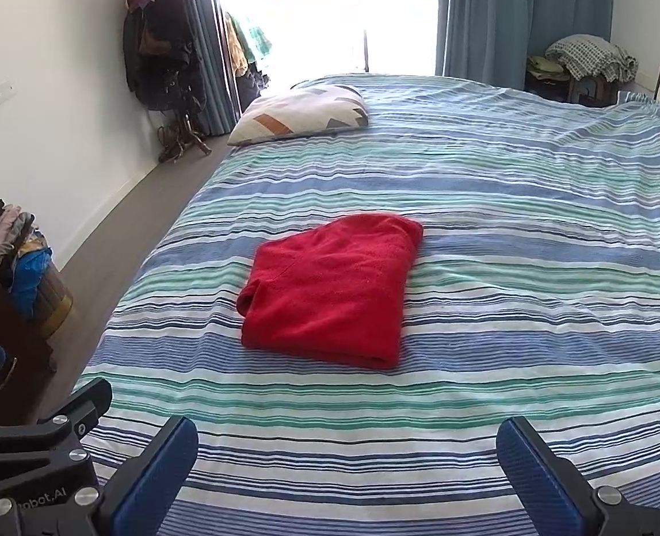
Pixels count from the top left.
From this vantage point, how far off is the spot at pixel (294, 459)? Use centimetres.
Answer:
about 29 cm
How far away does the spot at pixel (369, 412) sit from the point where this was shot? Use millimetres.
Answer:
about 317 mm
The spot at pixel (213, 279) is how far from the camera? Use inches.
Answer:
about 20 in
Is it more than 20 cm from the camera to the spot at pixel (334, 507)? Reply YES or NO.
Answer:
YES
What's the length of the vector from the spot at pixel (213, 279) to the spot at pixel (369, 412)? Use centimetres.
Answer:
about 31 cm
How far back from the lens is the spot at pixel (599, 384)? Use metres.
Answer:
about 0.29 m
